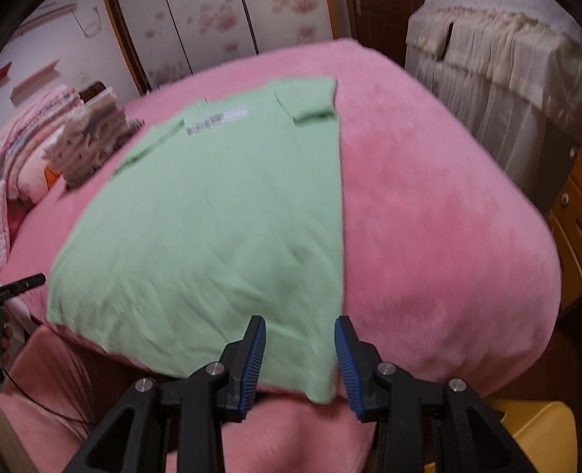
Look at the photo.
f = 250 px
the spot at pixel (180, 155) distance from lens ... 33.7 centimeters.
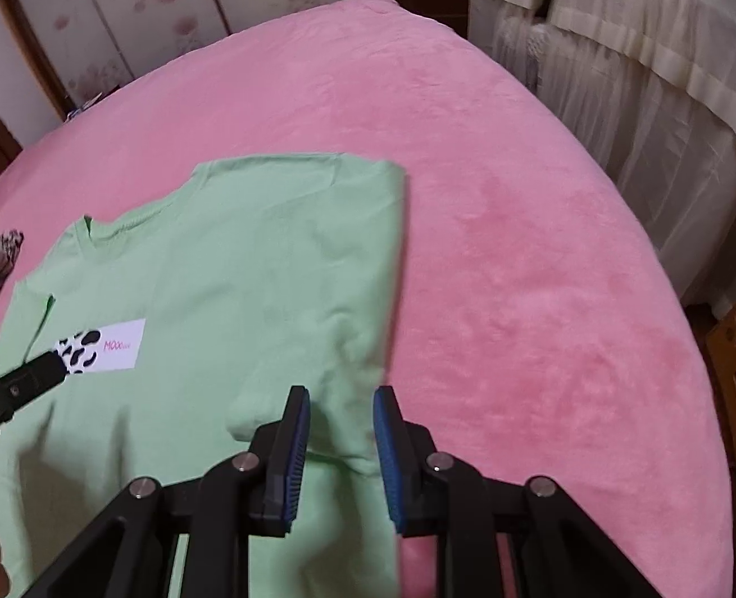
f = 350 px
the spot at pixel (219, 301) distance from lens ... 19.2 centimeters.
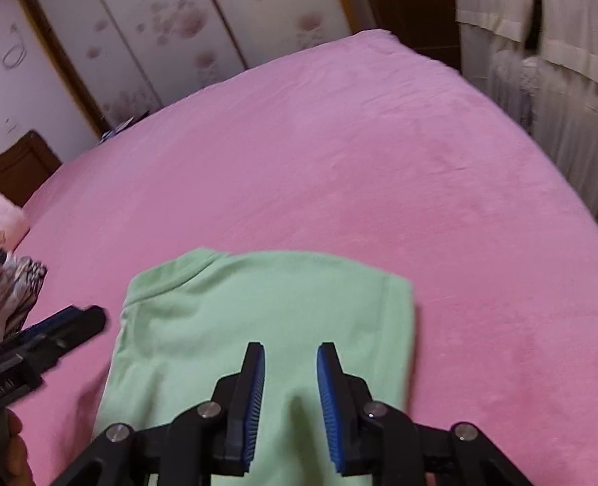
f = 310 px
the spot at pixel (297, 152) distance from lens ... 35.5 centimeters.
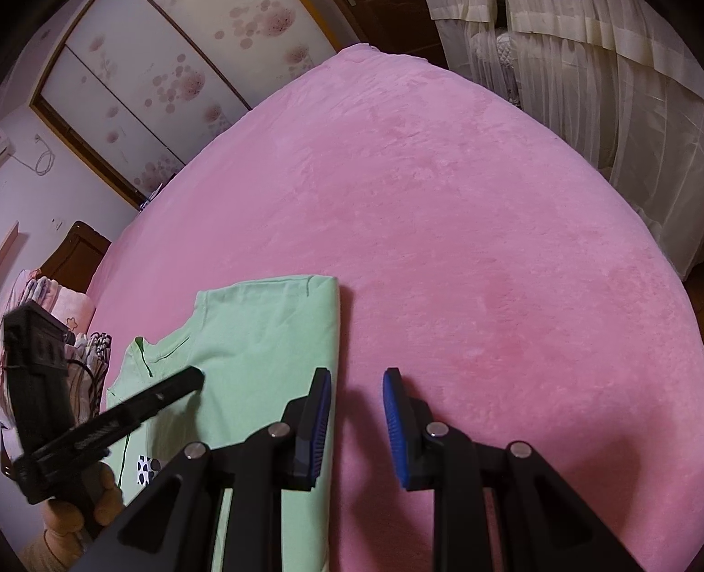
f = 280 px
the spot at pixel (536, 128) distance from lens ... 15.8 centimeters.
